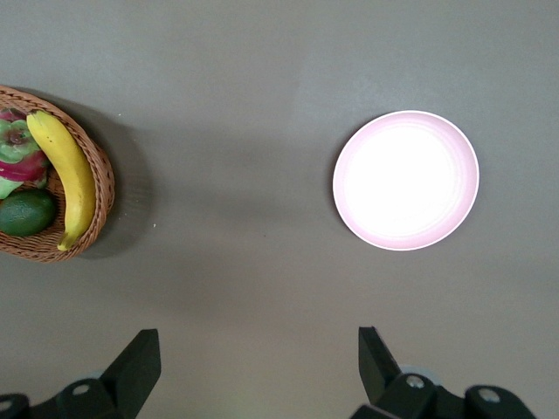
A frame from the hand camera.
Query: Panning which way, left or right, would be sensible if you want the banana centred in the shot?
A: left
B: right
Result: A
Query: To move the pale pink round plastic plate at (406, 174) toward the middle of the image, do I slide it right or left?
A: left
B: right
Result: A
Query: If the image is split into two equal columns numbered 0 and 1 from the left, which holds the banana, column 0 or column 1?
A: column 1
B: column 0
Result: B
